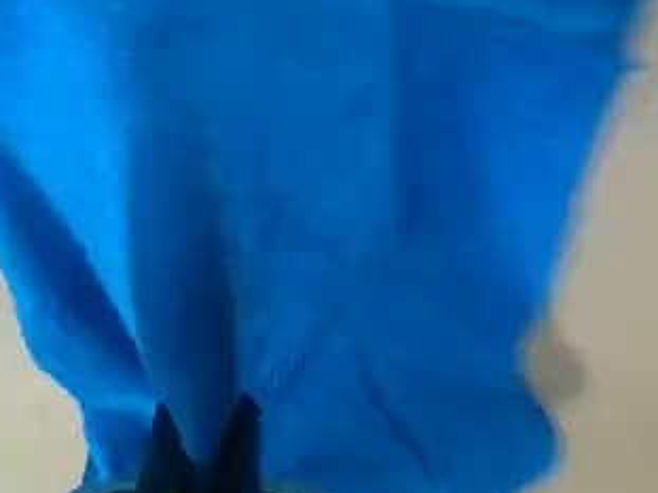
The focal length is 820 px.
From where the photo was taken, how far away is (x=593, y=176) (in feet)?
0.69

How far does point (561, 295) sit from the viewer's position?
0.756 feet

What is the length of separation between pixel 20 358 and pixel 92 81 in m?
0.14

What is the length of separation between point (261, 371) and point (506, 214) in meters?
0.08

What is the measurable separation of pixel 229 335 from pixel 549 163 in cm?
9.1

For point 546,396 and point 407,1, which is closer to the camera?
point 407,1

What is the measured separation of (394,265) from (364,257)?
13mm

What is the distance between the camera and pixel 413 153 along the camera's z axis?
179mm

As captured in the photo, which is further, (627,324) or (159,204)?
(627,324)

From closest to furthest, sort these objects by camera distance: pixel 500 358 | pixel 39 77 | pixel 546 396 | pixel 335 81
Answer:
pixel 39 77
pixel 335 81
pixel 500 358
pixel 546 396

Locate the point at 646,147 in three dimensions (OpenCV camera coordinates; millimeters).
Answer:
(77, -25, 205)

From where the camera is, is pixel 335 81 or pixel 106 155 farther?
pixel 335 81

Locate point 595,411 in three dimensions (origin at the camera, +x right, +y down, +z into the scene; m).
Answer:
(0.077, 0.047, 0.253)

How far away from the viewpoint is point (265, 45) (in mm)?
146

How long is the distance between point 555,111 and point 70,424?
17.4 centimetres

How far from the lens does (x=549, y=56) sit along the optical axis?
0.591 feet

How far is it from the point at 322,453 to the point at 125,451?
0.04 m

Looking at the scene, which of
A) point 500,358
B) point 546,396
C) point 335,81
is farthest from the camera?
point 546,396

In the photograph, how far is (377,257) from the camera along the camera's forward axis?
18.3 cm

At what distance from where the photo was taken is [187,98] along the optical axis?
13.8 cm

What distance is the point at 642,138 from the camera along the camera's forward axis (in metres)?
0.20

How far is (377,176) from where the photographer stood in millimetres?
174

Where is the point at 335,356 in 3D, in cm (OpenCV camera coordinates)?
(0.1, 2.3, 17.7)
